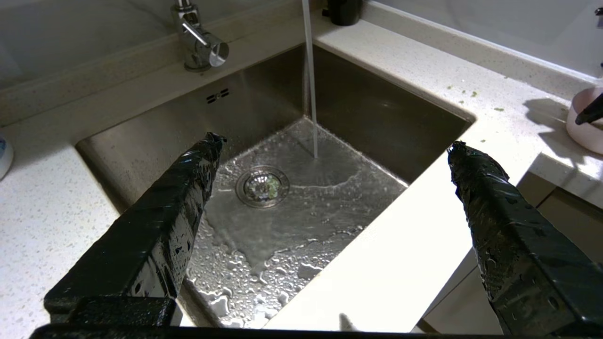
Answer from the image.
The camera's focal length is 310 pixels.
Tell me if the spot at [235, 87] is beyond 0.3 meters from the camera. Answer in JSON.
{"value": true}

